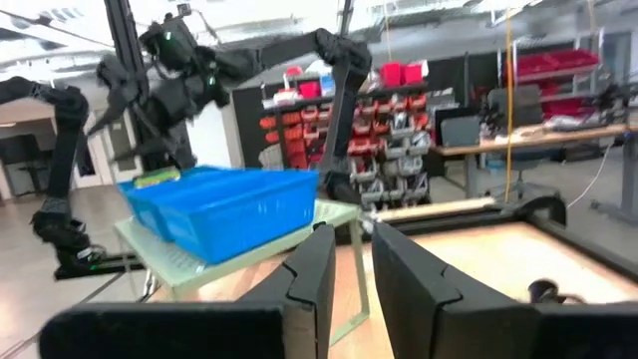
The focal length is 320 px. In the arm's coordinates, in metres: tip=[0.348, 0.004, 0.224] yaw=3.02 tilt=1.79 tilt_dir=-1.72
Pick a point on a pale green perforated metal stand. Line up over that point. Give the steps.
Pale green perforated metal stand: pixel (182, 273)
Where the gripper would land: below the picture
Error right in the picture ≈ -0.146 m
Error up in the picture ≈ 0.167 m
Picture right, in the arm's axes = (cos(yaw), sin(yaw)) = (cos(3.02), sin(3.02)) = (-0.993, 0.121)
Picture up, in the arm's axes = (-sin(yaw), cos(yaw)) = (-0.121, -0.993)
Move = error right · picture right + error up · picture up = -0.146 · (-0.993, 0.121) + 0.167 · (-0.121, -0.993) = (0.125, -0.183) m
Target = tip + move = (0.348, 0.004) + (0.125, -0.183) = (0.473, -0.179) m
Length of the move = √(0.125² + (-0.183)²) = 0.222 m
Lined up already (within 0.02 m)? 0.222 ≥ 0.02, so no
